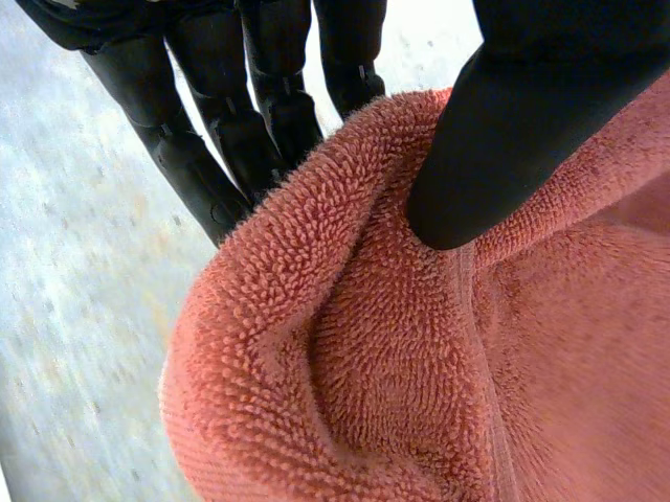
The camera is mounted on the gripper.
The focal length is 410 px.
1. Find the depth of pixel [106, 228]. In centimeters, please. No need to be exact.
56 centimeters or so.
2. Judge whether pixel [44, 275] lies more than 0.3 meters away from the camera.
yes
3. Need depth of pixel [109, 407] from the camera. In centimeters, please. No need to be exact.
About 50 centimeters.
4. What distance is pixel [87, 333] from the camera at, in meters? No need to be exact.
0.52 meters.
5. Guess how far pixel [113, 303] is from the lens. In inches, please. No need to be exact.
It's 21 inches away.
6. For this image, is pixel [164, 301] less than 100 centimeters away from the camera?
yes
